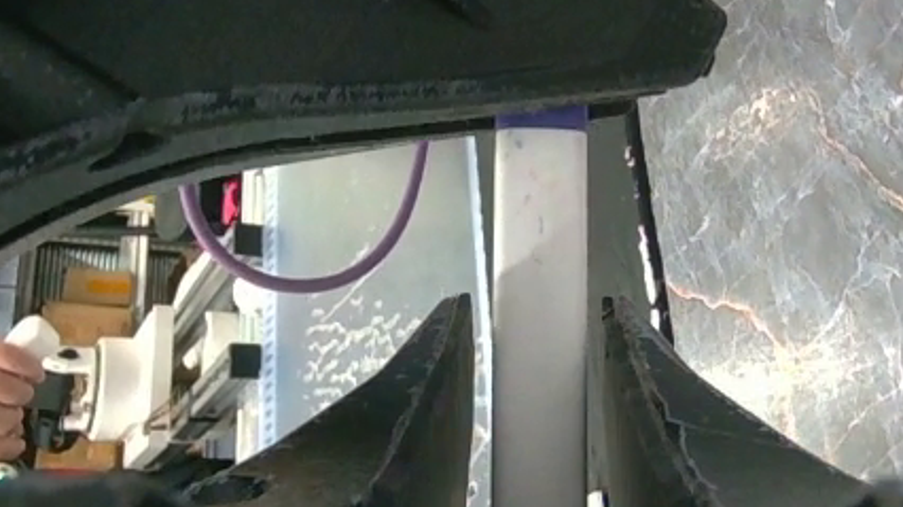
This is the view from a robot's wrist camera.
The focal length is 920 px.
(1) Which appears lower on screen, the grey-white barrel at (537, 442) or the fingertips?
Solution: The grey-white barrel at (537, 442).
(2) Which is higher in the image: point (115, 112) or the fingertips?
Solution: Point (115, 112).
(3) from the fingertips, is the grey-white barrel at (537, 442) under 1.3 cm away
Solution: No.
